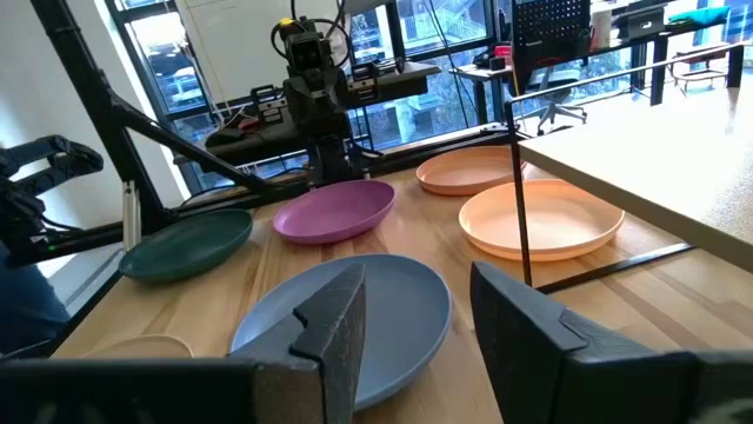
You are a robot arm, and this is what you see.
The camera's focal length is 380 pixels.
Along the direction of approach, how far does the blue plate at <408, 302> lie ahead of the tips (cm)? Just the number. 21.9
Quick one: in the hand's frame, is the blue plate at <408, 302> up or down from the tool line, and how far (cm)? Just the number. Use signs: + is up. -15.5
